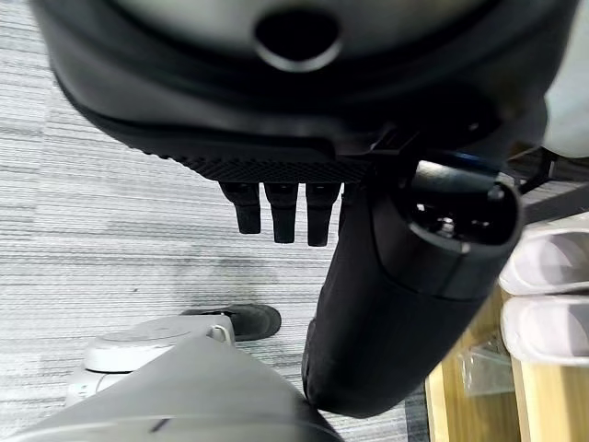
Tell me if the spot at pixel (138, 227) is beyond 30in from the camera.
no
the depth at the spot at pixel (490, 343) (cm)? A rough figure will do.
50cm
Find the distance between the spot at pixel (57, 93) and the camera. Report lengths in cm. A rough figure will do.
50cm
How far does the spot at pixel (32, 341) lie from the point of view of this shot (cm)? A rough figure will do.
45cm
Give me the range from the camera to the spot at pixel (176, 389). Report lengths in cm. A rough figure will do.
10cm
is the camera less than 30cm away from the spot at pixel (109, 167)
no
